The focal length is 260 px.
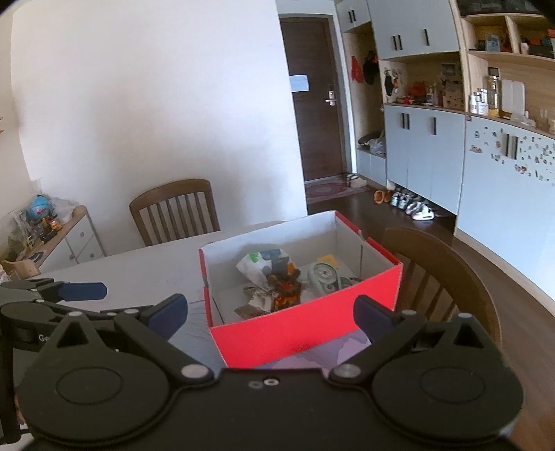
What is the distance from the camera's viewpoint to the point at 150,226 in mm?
1295

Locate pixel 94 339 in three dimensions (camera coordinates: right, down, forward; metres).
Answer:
(-0.054, 0.031, 0.060)

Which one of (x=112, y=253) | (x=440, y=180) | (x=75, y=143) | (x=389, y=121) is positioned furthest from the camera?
(x=389, y=121)

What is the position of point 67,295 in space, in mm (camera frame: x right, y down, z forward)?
(-193, 55, 183)

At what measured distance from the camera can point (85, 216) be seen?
46.94 inches

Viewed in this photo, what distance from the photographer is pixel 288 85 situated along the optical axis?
1193 mm

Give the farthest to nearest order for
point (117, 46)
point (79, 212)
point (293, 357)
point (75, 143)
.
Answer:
point (79, 212) → point (75, 143) → point (117, 46) → point (293, 357)

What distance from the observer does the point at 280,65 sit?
113.1cm

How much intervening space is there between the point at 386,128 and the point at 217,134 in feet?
5.82

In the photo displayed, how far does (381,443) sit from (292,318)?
28.2 cm

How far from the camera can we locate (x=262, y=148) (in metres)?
1.33

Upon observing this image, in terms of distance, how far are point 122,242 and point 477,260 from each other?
2.38 m

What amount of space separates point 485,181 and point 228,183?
5.493 ft

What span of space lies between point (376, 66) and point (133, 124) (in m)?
2.61

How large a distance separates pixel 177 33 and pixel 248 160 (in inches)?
32.07

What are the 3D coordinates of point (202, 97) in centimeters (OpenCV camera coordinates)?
(-35.0, -70.0, 112.7)

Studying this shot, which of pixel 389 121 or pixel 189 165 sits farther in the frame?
pixel 389 121

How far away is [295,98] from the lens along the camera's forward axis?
2662mm

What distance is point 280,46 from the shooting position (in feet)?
3.54

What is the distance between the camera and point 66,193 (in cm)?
113.6

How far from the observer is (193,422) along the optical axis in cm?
4.0

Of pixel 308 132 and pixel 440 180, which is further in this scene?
pixel 308 132

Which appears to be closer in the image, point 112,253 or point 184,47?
point 184,47
